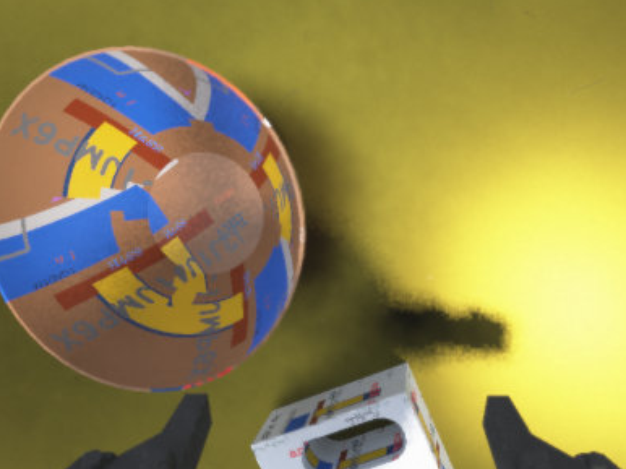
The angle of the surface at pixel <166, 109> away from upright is 34°.
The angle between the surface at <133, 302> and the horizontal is 55°.
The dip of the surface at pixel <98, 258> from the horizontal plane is 55°.
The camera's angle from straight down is 15°.
